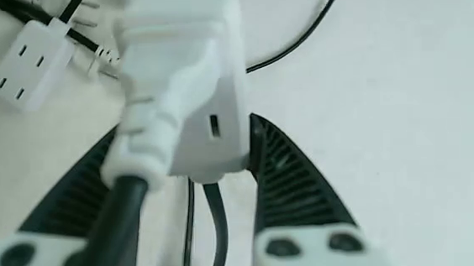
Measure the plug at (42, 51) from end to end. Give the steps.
Actual size ≈ 5.7 cm
Edge pixels: (9, 102), (61, 22)
Size in pixels = sqrt((61 - 9)^2 + (102 - 22)^2) = 95 px
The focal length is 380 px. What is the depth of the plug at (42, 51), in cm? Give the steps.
Depth = focal length * actual size / size in pixels = 380 * 5.7 / 95 = 22.8 cm
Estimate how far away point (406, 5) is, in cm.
29.6
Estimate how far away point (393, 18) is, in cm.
29.2
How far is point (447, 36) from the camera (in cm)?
30.0
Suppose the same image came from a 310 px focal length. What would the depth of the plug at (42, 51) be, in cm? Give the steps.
Depth = focal length * actual size / size in pixels = 310 * 5.7 / 95 = 18.6 cm
